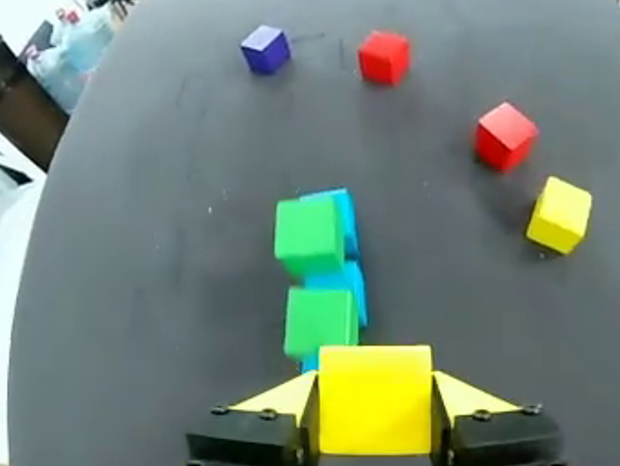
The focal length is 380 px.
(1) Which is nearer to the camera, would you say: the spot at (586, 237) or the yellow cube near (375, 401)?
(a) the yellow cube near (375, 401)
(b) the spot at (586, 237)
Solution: a
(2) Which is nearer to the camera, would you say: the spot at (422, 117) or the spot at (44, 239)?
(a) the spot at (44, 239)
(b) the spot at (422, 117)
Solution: b
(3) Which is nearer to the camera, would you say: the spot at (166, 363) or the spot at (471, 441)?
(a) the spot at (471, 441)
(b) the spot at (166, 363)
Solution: a
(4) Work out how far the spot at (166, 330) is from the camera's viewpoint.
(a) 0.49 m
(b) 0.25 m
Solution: b
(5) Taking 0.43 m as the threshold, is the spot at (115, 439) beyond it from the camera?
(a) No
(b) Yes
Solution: a
